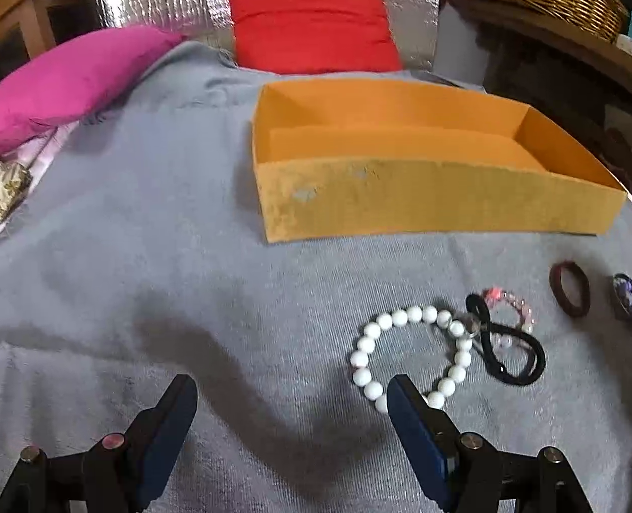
the orange open box at pixel <432, 204> z-depth = 19.9 centimeters
Euclidean the orange open box at pixel <432, 204>–the spot at <381, 350> = 10.4 centimeters
the spot at <281, 457> z-depth = 12.4 centimeters
closer one (the pink pillow at pixel <68, 82>, the spot at <418, 240>) = the spot at <418, 240>
est. distance the spot at <492, 96> to the pink pillow at pixel <68, 82> = 54.7 centimeters
range to the spot at <381, 350> = 16.2 centimeters
